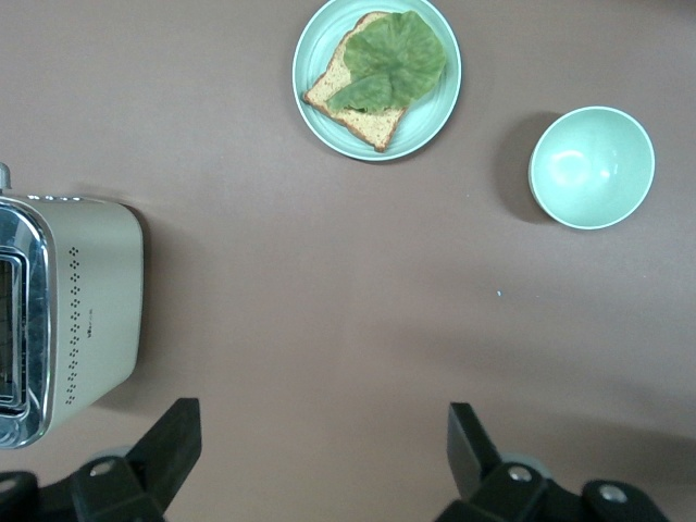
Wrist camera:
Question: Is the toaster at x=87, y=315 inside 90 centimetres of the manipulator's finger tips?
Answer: Yes

